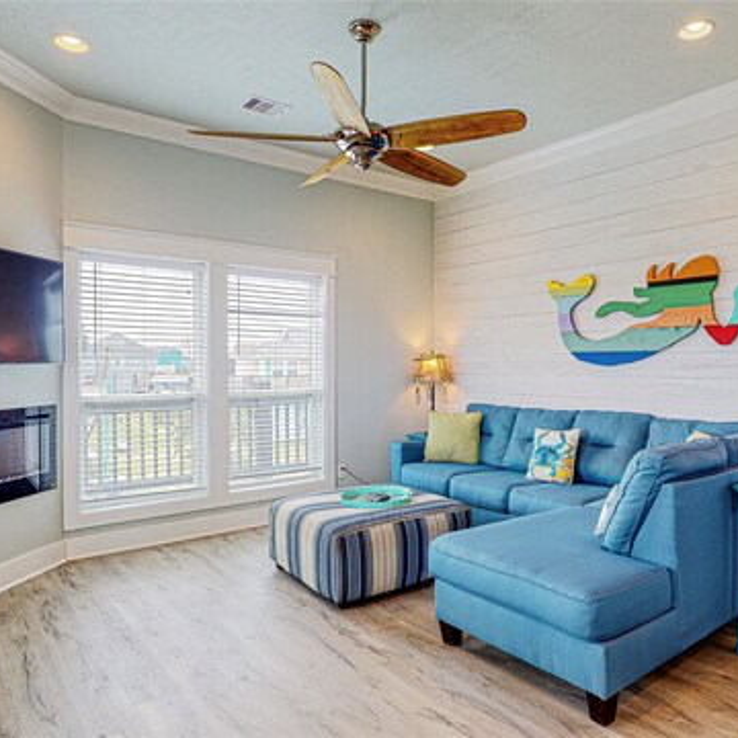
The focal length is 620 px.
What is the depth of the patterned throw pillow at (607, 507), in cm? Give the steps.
Endpoints: (618, 483), (597, 536)
Actual size ≈ 24.9 cm
Size in the image = √((618 - 597)² + (536 - 483)²) = 57 px
Depth = focal length · actual size / size in the image = 620 · 24.9 / 57 = 270.8 cm
